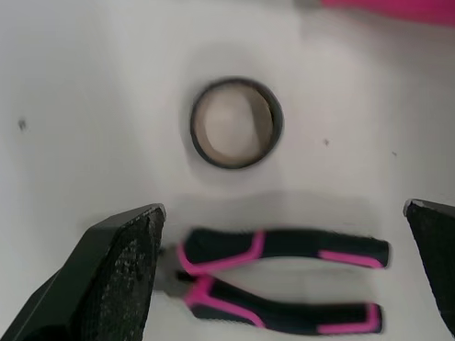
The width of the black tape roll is 0.038 m.
